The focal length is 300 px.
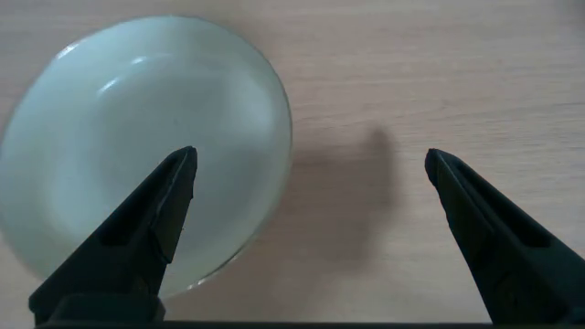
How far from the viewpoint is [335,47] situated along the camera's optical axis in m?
0.204

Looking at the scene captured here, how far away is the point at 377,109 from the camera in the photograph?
7.27 inches

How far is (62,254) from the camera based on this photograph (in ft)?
0.525

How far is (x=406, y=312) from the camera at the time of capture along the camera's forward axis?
5.68 inches

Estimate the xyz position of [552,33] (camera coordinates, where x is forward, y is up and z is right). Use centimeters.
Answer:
(20.0, 8.7, 17.5)

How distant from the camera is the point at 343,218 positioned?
0.529ft

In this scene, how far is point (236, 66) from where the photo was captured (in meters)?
0.195

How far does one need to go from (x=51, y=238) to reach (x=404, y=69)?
0.761 feet

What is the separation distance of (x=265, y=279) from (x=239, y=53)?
0.135 metres

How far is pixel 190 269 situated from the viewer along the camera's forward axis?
15.5cm

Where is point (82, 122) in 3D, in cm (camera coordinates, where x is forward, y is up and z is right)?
(18.9, 2.6, -13.3)

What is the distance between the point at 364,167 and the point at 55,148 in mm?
188

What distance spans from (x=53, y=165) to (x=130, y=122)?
0.167ft

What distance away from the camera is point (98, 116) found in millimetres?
191

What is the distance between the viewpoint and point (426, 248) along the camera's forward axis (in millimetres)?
154

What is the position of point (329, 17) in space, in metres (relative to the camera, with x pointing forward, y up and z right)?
(0.214, 0.104, 0.027)

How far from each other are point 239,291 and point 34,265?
112 millimetres

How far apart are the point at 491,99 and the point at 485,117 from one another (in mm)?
14
